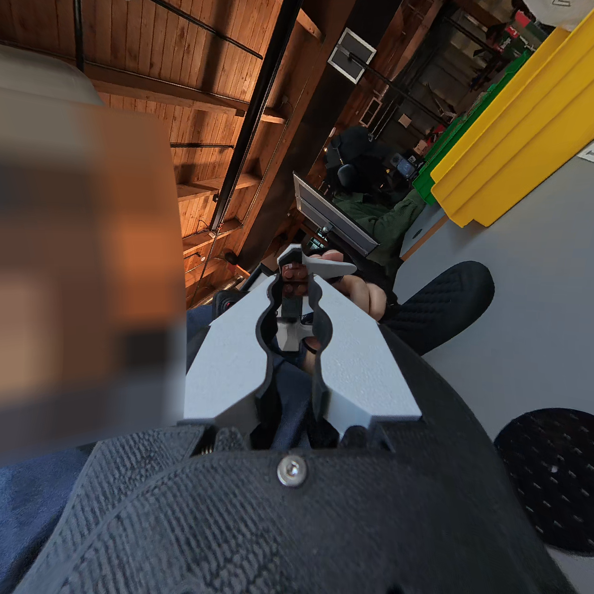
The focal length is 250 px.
What is the range offset of the brown brick located at (x=294, y=287) behind point (x=100, y=592), in metres?
=> 0.11 metres.
Depth to point (x=405, y=53), please. (Unit: metres)
=> 4.96 metres.
Checking: how far is point (x=248, y=125) from my camera right now, in metres?
=> 3.61 metres.
Tell me which of point (x=215, y=12) and point (x=420, y=45) sits nearer to the lens.
=> Point (x=215, y=12).
For this image, determine the depth of point (x=225, y=429). (Unit: metres)
=> 0.06 metres.
how far away is point (x=223, y=54) from the camera in this shot
(Unit: metres)
=> 3.02 metres.
Checking: how far is the brown brick located at (x=294, y=287) from point (x=215, y=12), in metres?
=> 3.97 metres.
